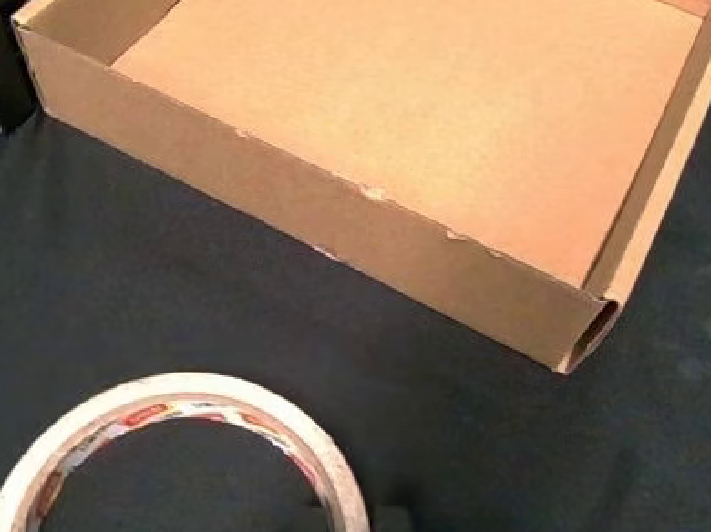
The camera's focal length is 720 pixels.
The distance between the lens and point x=314, y=416 is 197 millimeters.
Checking point x=456, y=418 against point x=467, y=46, the farther from the camera turns out to be point x=467, y=46.
The range from the camera to point x=451, y=328 is 217 millimeters.
In camera coordinates, point x=370, y=339 has a depth of 213 millimeters.
The distance from the camera to point x=671, y=478 comes out to 196 millimeters.
